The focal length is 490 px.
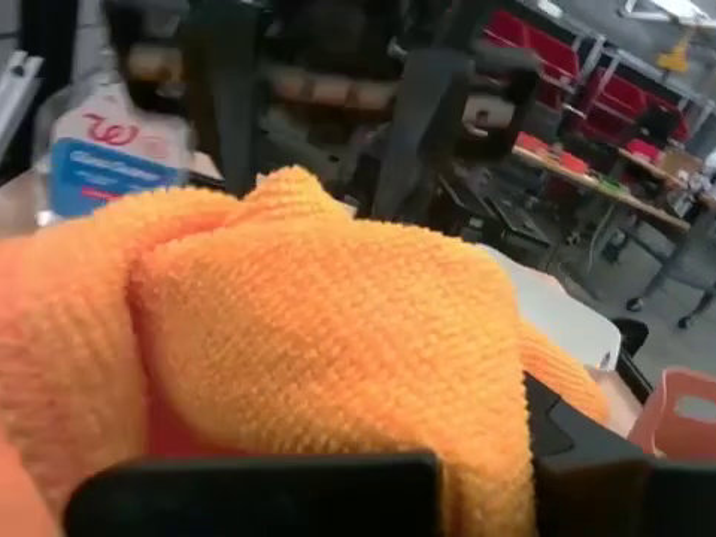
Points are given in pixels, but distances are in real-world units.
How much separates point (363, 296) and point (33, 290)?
47mm

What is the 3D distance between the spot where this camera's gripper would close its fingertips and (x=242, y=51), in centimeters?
14.5

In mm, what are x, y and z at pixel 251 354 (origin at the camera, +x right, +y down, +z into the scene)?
(-14, 11, 65)

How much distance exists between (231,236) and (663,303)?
14.263ft

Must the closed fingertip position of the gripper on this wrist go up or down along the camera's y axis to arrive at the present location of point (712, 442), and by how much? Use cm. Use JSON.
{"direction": "down", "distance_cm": 14.3}

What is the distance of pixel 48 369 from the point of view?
0.072m

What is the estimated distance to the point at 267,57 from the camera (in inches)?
8.19

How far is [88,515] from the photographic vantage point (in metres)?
0.038

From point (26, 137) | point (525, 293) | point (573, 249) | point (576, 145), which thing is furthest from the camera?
point (573, 249)

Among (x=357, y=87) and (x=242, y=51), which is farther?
(x=357, y=87)

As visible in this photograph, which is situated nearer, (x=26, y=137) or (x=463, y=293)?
(x=463, y=293)

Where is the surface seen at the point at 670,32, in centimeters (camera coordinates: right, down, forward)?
(273.9, -207.8, 394.2)

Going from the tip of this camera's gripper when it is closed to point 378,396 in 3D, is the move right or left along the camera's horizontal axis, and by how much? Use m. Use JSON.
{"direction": "left", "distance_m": 0.019}

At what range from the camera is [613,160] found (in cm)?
362.5

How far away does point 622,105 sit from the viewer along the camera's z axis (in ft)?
13.055

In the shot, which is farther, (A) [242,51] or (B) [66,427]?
(A) [242,51]

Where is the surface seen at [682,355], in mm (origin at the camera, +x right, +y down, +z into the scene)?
(2128, 573, 2943)

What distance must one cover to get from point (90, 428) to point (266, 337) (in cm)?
3.2

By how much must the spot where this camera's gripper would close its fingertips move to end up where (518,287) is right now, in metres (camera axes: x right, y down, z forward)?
(0.170, 0.003, 0.453)

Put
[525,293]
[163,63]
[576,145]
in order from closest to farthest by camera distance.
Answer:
[163,63] < [525,293] < [576,145]

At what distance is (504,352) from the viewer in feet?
0.214

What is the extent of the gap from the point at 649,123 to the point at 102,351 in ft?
15.553

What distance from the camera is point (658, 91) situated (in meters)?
3.991

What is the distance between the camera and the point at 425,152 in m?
0.185

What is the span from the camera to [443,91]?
0.189 m

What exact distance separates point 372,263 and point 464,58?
15.8 cm

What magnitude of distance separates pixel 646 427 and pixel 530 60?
0.309 m
